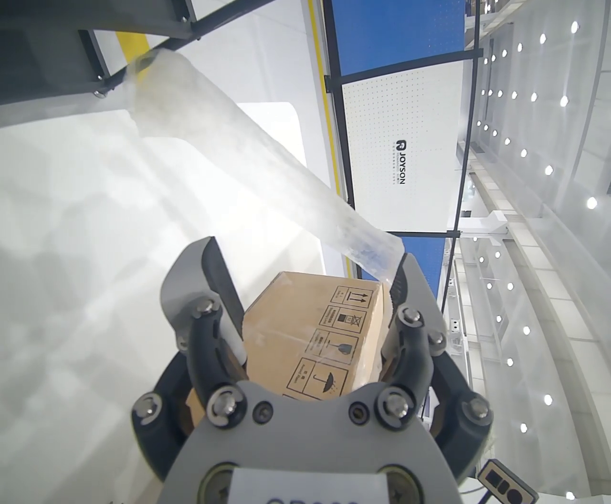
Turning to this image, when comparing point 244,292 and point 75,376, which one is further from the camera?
point 244,292

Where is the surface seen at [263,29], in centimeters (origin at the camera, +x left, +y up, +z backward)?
(26.4, 119.6, -115.6)

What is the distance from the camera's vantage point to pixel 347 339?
9.20 inches

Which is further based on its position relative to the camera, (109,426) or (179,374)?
(109,426)

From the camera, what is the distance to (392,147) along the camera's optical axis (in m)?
2.069

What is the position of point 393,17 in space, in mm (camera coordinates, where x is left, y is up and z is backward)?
(-594, 1735, -1558)

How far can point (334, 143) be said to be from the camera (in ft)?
7.220

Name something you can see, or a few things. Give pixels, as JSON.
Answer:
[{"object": "clear plastic bag", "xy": [228, 157]}]

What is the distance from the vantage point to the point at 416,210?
2300 mm

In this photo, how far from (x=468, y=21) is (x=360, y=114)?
0.979m

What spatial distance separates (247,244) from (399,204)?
2.308m

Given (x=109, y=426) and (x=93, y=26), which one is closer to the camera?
(x=109, y=426)

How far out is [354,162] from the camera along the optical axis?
2.268m

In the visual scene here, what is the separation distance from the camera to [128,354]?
0.176 meters

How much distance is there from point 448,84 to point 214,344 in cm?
232.4

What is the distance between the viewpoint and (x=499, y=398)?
5.365 metres

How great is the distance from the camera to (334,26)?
5.655ft

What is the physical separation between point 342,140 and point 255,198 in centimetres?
216.7
